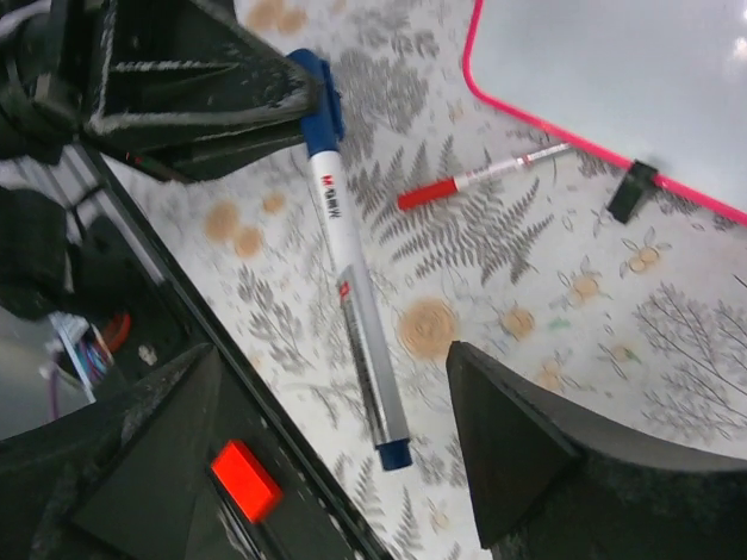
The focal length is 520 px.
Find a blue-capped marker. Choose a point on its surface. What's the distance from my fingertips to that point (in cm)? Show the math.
Where the fingertips would meet: pixel (332, 355), depth: about 14.9 cm
Blue-capped marker: pixel (324, 124), depth: about 16.8 cm
Forward = object depth - fingertip depth = 16.8 - 14.9 = 1.9 cm
Right of the fingertips: about -0.3 cm
Down from the fingertips: about -7.3 cm
Total distance = sqrt(forward^2 + right^2 + down^2) = sqrt(1.9^2 + (-0.3)^2 + (-7.3)^2) = 7.5 cm
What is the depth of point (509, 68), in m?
0.318
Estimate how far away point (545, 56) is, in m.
0.298
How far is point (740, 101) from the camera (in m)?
0.236
